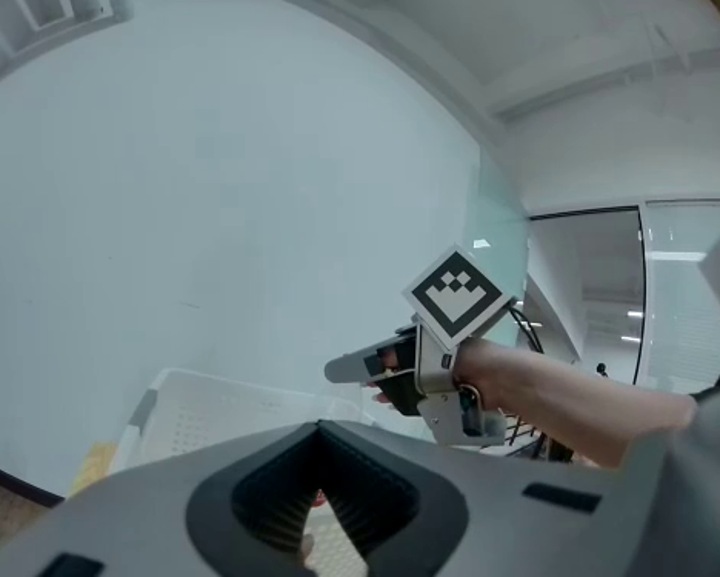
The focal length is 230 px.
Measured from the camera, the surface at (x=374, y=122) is 92.6 cm away.
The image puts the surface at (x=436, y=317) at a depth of 17.5 cm.
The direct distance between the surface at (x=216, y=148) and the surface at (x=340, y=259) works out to 56.0 cm.
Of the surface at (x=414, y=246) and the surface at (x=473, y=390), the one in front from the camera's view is the surface at (x=473, y=390).
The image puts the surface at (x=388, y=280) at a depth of 97.4 cm.
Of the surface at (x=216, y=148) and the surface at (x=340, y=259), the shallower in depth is the surface at (x=216, y=148).
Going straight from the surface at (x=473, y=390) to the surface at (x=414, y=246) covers 93.1 cm.
